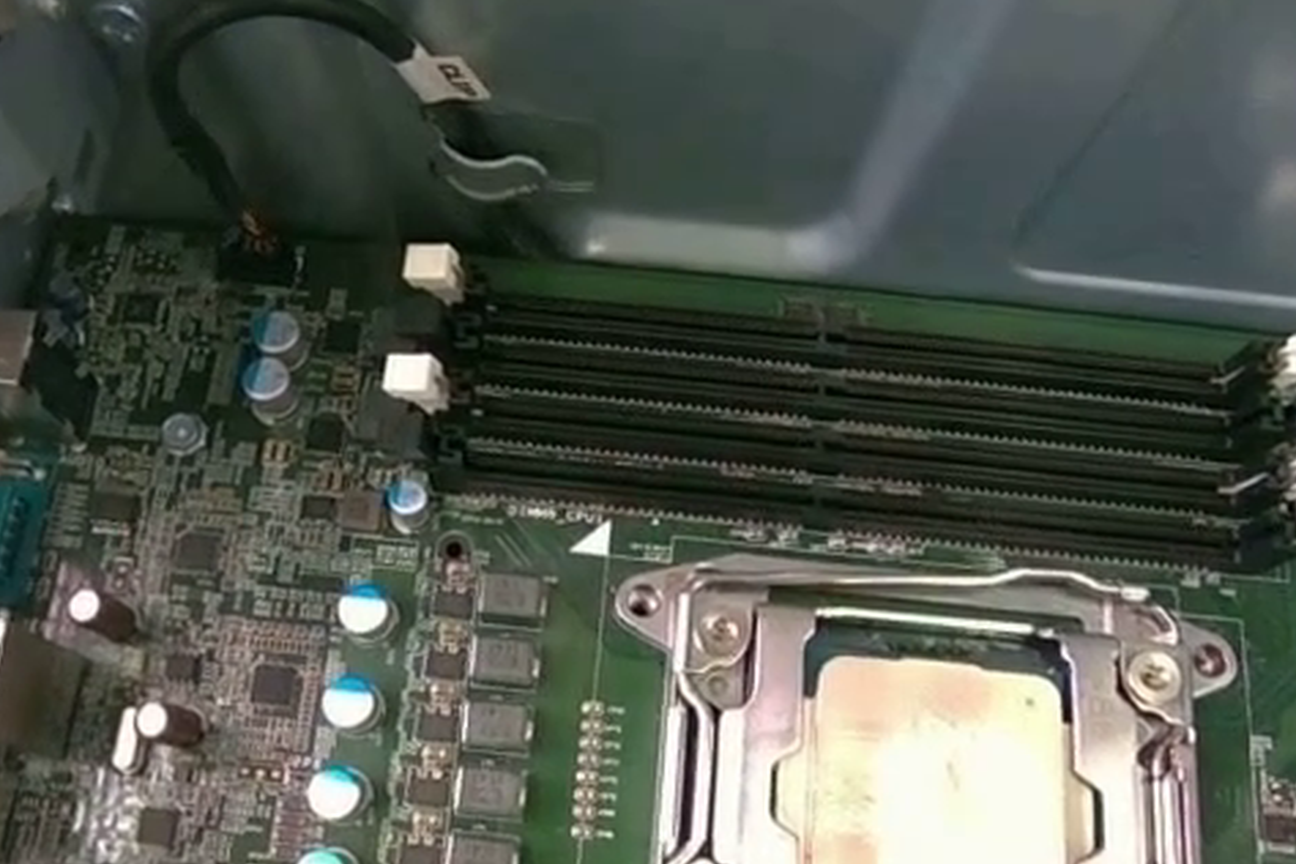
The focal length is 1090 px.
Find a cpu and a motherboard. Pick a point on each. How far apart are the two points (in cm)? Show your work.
Cpu: pixel (939, 791), depth ≈ 16.4 cm
Motherboard: pixel (250, 698), depth ≈ 17.6 cm
Offset in the image plane ≈ 10.8 cm
Depth offset = 17.6 − 16.4 = 1.2 cm
Distance = √(offset in the image plane² + depth offset²) = √(10.8² + 1.2²) = 10.9 cm
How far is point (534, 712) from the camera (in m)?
0.175
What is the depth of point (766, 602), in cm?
17.6
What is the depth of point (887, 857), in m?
0.162
